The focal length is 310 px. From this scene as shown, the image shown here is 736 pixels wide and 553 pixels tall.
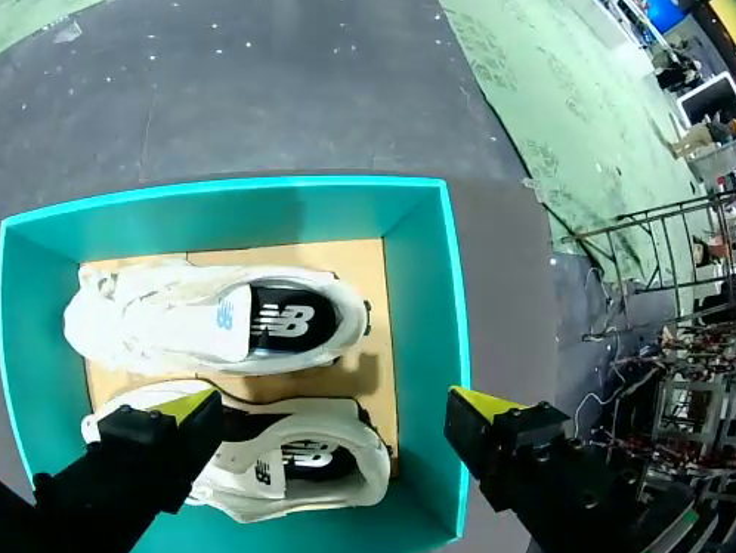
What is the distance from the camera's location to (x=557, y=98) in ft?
5.716

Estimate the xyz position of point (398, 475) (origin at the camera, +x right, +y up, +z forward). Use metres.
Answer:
(0.041, -0.232, 0.314)

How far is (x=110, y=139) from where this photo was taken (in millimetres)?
913

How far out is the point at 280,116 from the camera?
113.7 cm

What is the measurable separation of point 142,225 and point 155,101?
131.0 cm

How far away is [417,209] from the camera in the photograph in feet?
0.839

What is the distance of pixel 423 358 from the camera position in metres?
0.265

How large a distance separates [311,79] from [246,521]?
150.2 cm

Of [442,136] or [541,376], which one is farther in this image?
[442,136]

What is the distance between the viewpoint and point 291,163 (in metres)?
1.124

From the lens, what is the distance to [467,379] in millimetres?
208

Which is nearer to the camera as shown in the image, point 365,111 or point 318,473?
point 318,473

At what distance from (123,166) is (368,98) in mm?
1106

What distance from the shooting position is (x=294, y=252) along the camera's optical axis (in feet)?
1.036

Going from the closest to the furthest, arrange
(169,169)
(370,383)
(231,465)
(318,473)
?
(231,465) → (318,473) → (370,383) → (169,169)

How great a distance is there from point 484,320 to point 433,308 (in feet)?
0.562

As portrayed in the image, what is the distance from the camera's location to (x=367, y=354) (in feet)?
1.070

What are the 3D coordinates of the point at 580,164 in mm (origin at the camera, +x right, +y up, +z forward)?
(1449, 743, 1665)

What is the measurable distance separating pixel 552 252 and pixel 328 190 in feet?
5.240

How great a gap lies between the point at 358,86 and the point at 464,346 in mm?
1403

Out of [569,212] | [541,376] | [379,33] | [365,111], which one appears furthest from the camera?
[569,212]

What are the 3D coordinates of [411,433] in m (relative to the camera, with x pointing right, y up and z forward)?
(0.047, -0.159, 0.288)

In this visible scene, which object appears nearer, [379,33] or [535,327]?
[535,327]
